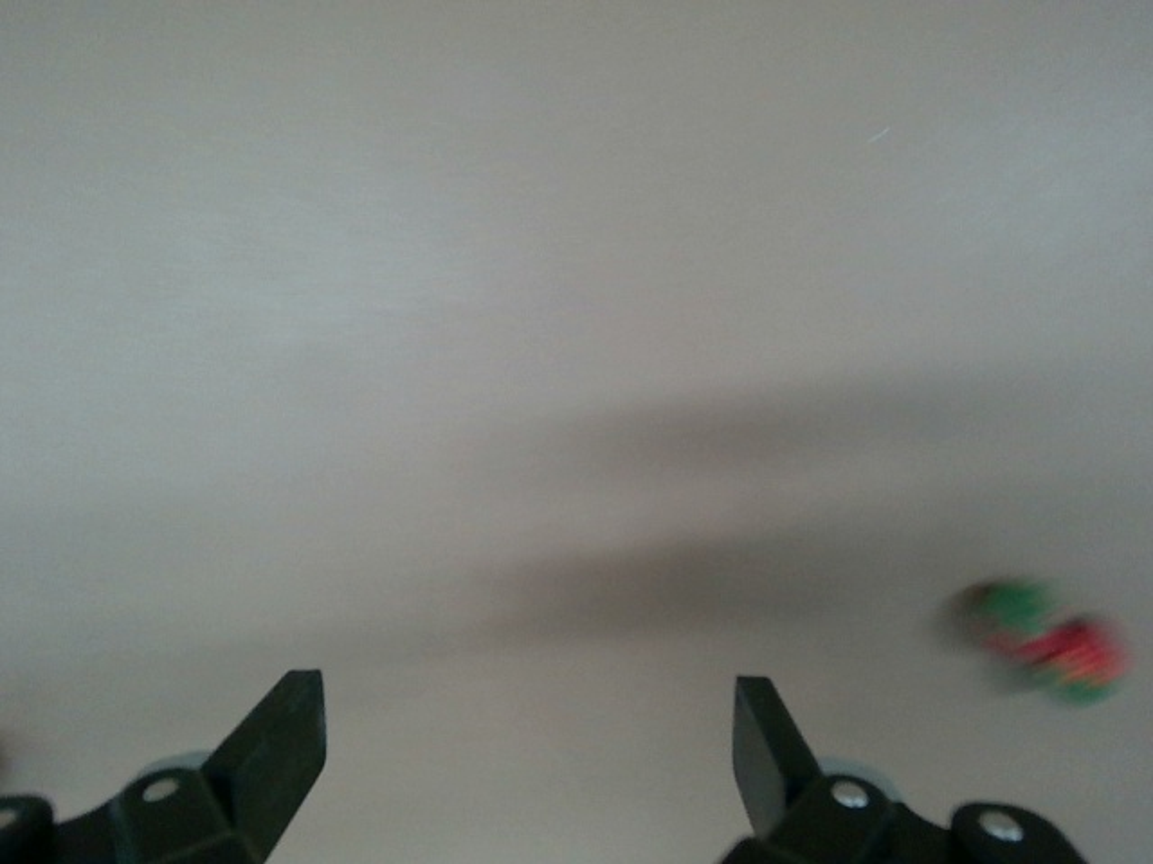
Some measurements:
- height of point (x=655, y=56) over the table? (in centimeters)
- 0 centimeters
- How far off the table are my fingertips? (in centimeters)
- 14 centimeters
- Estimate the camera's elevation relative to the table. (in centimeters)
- 30 centimeters
